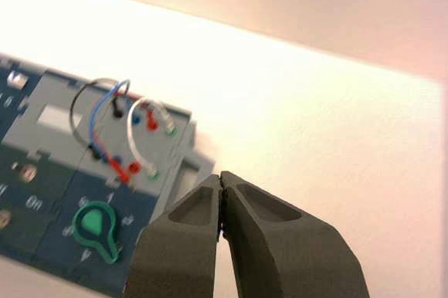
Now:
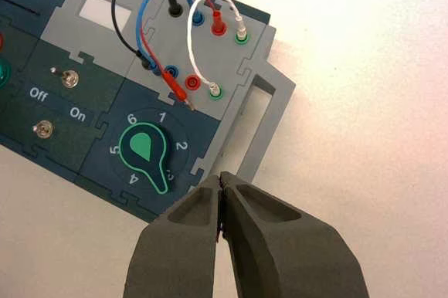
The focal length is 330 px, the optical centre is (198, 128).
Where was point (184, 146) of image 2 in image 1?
[129, 220]
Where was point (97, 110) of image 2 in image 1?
[52, 198]
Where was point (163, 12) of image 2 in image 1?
[108, 115]
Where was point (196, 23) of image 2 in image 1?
[134, 122]
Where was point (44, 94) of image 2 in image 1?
[2, 188]
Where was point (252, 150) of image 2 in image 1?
hidden
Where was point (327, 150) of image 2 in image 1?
hidden
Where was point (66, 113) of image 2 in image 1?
[23, 203]
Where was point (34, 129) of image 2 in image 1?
out of view
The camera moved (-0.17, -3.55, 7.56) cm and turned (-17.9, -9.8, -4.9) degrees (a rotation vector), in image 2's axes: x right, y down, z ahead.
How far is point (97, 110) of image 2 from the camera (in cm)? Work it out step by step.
Same point in image 1: (52, 198)
Lens distortion: small
With the camera's turn undone = (52, 198) rotated by (17.9, 9.8, 4.9) degrees = (116, 83)
Shift in y = 83 - 110 = -27 px
Pixels from centre = 83 - 128 = -45 px
Depth = (focal length · move down - pixels from centre · move ahead) / shift = (330 · (-3.55) - (-45) · 7.56) / (-27) = (-1171.5 - (-340.2)) / (-27) = -831.3 / (-27) = 30.8 cm
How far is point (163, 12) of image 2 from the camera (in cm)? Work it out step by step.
Same point in image 1: (108, 115)
Lens distortion: small
With the camera's turn undone = (108, 115) rotated by (17.9, 9.8, 4.9) degrees = (169, 3)
Shift in y = 3 - 12 = -9 px, too small to triangulate
Depth ≈ 31.4 cm
